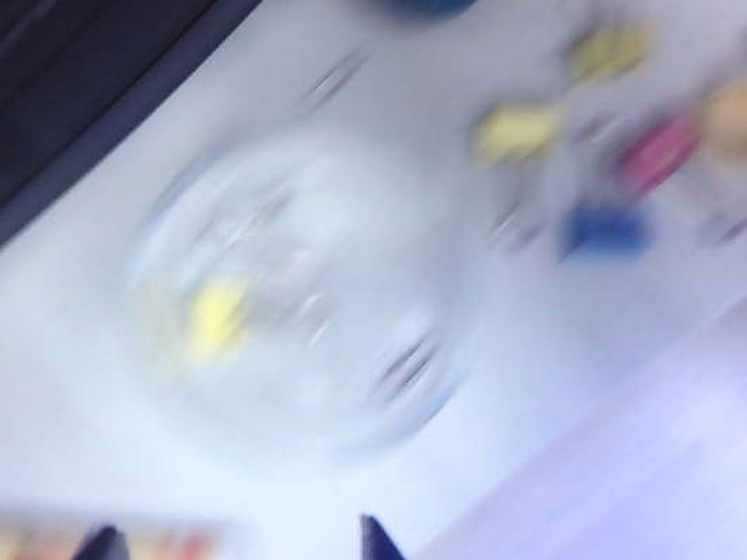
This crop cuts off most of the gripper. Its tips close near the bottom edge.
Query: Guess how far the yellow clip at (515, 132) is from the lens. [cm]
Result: 23.5 cm.
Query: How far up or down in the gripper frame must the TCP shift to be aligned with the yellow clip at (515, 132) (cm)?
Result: Up 1.3 cm.
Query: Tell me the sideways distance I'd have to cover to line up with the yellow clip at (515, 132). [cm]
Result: Right 8.4 cm.
